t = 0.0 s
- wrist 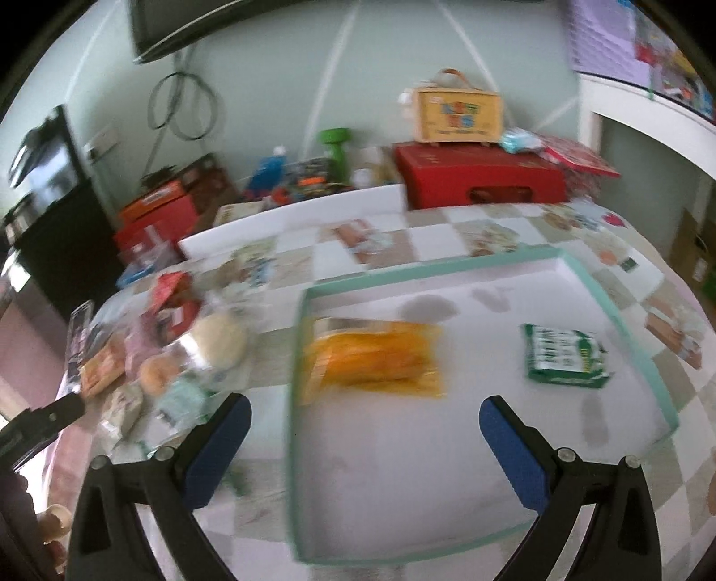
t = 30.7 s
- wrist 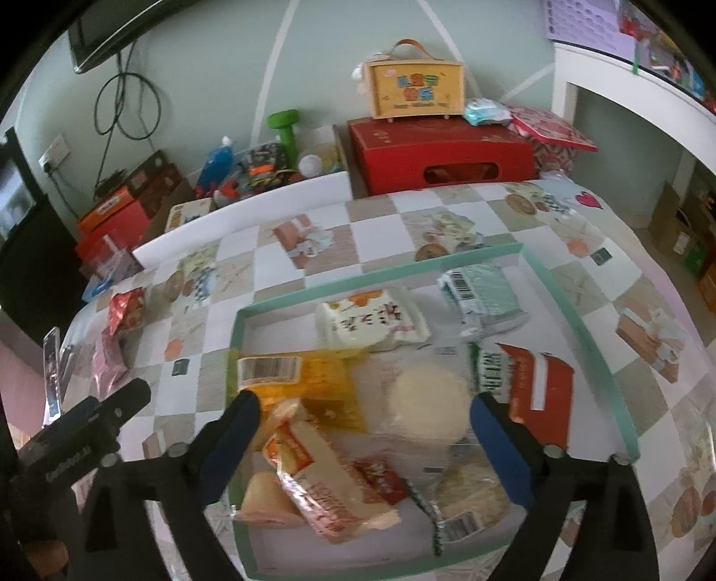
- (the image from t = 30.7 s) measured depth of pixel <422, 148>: 38.3 cm
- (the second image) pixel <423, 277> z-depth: 24.9 cm
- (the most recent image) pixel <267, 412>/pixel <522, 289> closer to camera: Pixel <267, 412>
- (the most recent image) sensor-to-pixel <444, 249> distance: 28.4 cm
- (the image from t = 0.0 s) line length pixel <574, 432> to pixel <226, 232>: 52.5 cm
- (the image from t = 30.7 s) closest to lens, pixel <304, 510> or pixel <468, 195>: Pixel <304, 510>
